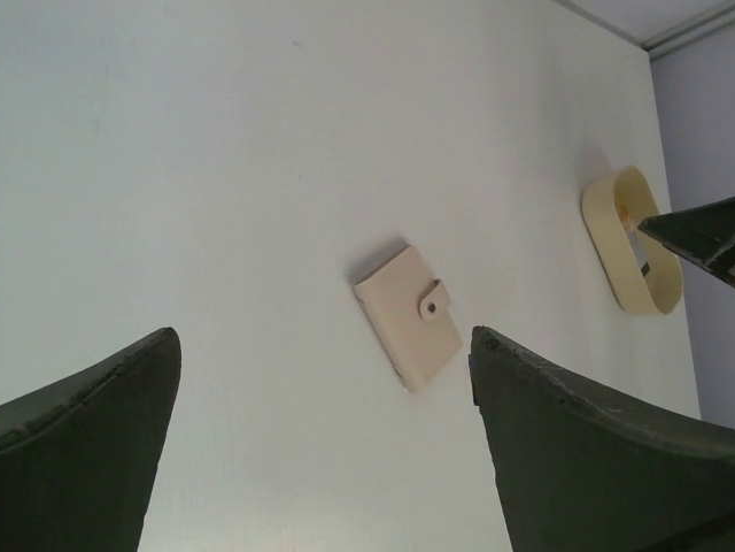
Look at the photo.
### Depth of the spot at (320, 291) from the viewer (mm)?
Somewhere near 384 millimeters.

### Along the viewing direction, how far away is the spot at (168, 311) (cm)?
31.0 centimeters from the camera.

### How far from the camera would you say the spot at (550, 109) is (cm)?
61.8 centimeters.

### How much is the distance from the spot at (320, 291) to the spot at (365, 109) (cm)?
They're about 17.0 centimeters apart.

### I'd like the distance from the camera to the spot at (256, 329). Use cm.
34.7 centimeters.

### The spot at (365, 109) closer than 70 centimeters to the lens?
yes

